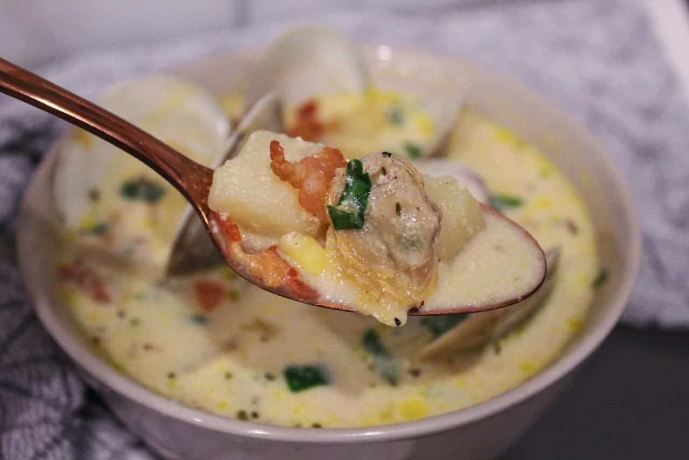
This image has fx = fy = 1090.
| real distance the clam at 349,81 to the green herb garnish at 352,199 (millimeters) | 123 |
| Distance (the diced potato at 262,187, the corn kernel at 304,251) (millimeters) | 14 |
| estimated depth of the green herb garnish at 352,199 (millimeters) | 192 |
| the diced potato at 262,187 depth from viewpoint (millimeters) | 199 |
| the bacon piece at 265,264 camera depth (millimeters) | 199 |
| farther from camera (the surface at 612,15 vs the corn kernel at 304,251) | surface at 612,15 |
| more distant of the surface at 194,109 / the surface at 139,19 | surface at 139,19 |
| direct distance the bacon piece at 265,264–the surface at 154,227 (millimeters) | 82 |
